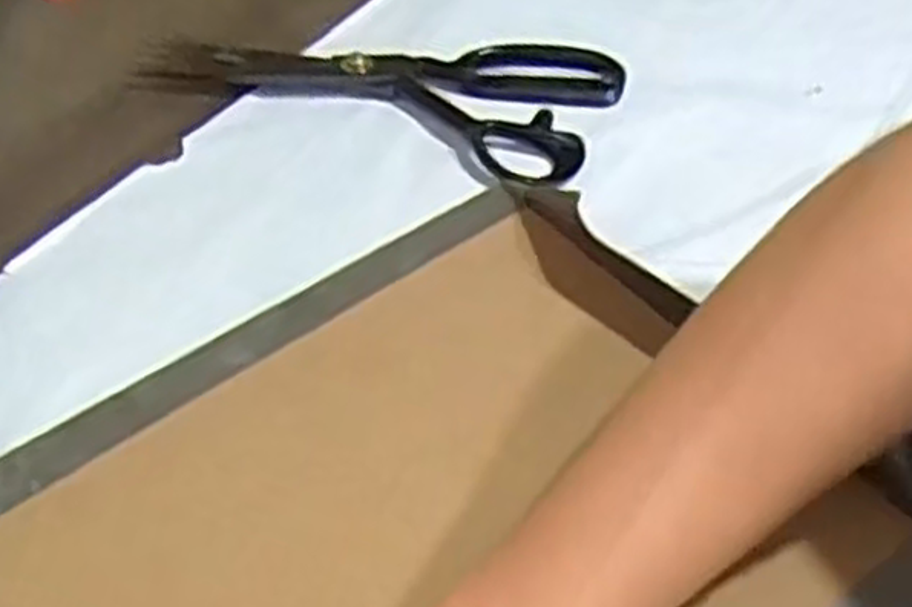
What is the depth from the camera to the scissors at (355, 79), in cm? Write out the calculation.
Edges: (140, 76), (625, 76)
Real span across the line of sight ≈ 24.7 cm
Span in the image = 625 - 140 = 485 px
Focal length ≈ 1120 px
Depth = focal length * real span / span in the image = 1120 * 24.7 / 485 = 57.0 cm
